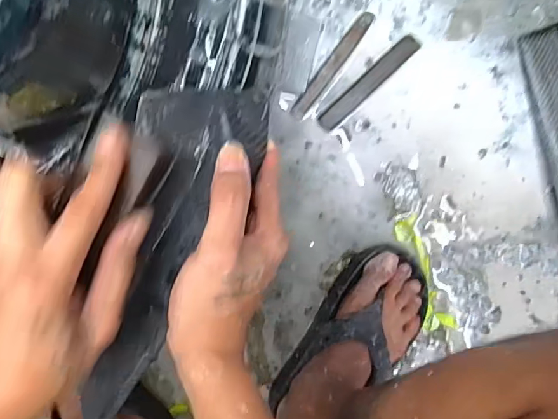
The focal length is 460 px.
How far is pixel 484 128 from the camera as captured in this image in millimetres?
558

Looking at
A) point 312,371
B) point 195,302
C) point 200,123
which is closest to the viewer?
point 195,302

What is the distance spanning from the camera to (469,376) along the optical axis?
0.745ft

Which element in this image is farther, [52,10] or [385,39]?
[385,39]

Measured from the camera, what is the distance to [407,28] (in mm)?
547

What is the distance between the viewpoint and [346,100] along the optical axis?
55.1cm

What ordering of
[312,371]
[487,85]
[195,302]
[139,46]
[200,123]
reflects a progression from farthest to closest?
[487,85], [312,371], [139,46], [200,123], [195,302]

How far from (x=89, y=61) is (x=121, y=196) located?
0.682 ft

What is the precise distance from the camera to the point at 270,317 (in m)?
0.579

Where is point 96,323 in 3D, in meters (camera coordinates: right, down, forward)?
(-0.102, 0.064, 0.257)

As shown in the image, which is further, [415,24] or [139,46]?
[415,24]

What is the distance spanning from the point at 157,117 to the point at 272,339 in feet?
1.213

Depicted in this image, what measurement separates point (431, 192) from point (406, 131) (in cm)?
7.9

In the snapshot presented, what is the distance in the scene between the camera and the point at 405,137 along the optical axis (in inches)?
22.06

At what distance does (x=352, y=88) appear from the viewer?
0.549 metres

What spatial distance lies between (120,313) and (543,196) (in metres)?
0.508

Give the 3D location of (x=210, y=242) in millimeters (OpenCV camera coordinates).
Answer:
(-39, 19, 259)

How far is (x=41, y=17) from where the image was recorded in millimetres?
315

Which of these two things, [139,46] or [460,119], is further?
[460,119]

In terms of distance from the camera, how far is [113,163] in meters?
0.255

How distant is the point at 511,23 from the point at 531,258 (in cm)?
27.9

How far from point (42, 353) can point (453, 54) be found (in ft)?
1.701

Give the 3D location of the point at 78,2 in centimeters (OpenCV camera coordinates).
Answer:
(-15.3, -15.7, 35.3)
